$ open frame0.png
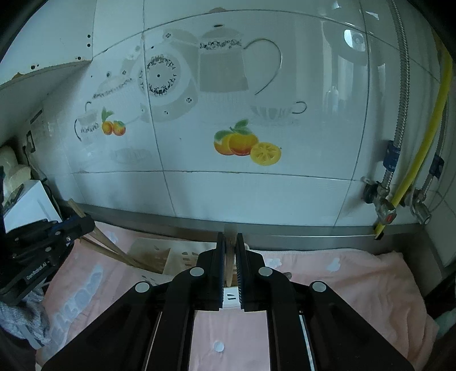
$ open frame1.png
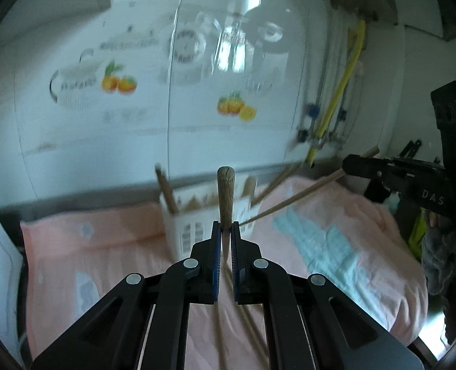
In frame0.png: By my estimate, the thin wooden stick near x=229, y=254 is 12.0 centimeters from the camera.
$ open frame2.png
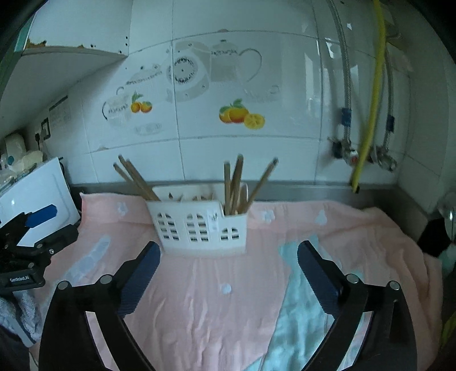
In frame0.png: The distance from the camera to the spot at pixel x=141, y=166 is 30.0 centimeters.
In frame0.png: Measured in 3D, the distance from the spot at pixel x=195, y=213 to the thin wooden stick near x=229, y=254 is 23.2 centimeters.
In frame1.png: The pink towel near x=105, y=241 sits 32.3 centimeters from the camera.
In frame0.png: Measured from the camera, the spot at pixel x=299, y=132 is 22.2 centimeters away.
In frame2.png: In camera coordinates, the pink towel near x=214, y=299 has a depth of 27.2 centimeters.
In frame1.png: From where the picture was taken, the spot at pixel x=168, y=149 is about 35.1 centimeters away.
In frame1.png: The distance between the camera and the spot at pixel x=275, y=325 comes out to 4.6 centimeters.
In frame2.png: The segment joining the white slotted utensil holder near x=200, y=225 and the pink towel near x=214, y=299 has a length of 14.0 centimeters.
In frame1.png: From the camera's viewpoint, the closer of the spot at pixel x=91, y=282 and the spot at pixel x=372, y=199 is the spot at pixel x=91, y=282.
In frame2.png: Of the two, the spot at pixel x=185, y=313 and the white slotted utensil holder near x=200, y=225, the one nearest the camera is the spot at pixel x=185, y=313.
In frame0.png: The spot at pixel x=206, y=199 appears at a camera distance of 31.9 centimeters.
